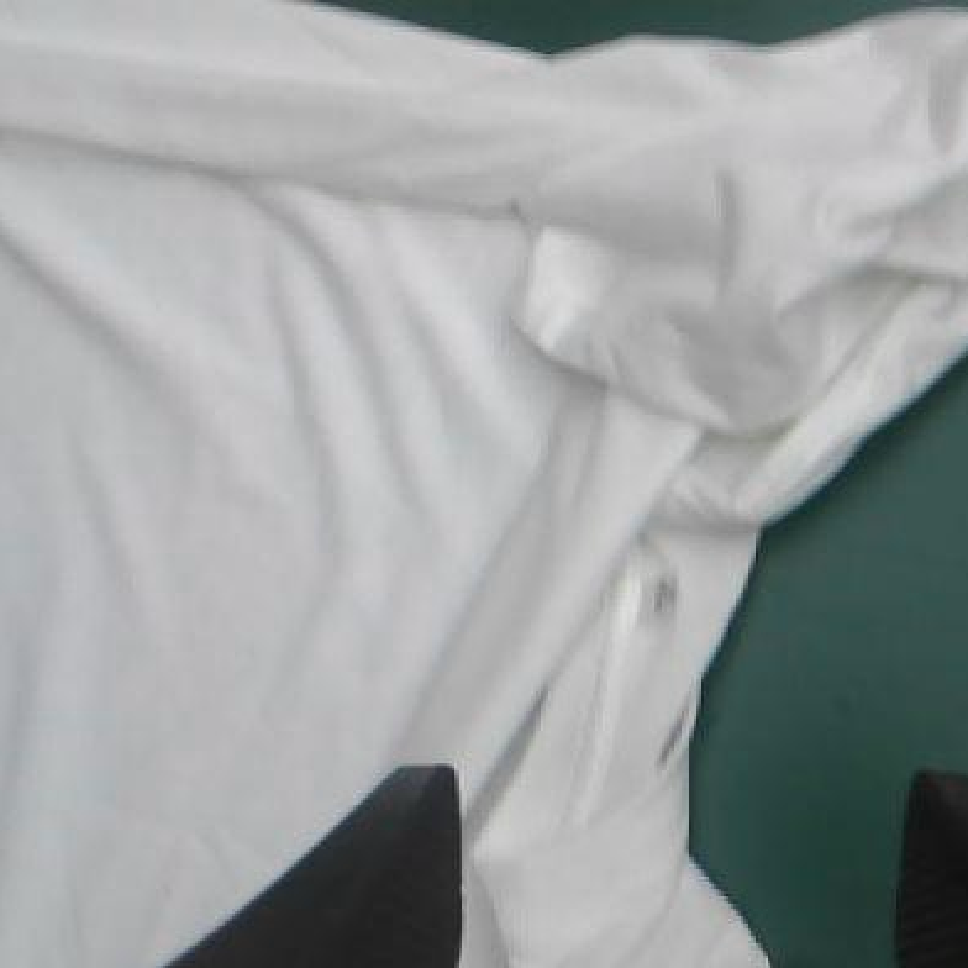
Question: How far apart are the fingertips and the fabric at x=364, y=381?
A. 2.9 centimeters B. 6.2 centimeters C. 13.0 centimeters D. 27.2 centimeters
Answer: D. 27.2 centimeters

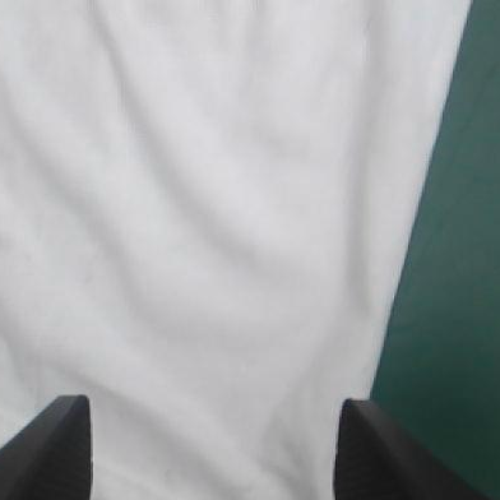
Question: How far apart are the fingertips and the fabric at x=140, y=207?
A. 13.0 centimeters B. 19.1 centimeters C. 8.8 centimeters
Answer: B. 19.1 centimeters

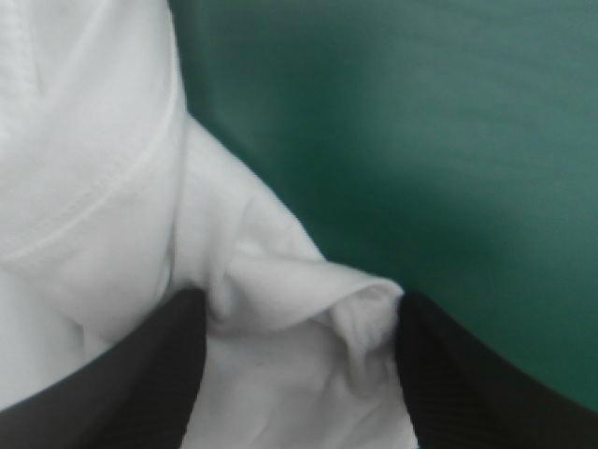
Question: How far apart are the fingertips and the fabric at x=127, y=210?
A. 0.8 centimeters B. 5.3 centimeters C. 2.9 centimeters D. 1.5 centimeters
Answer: B. 5.3 centimeters

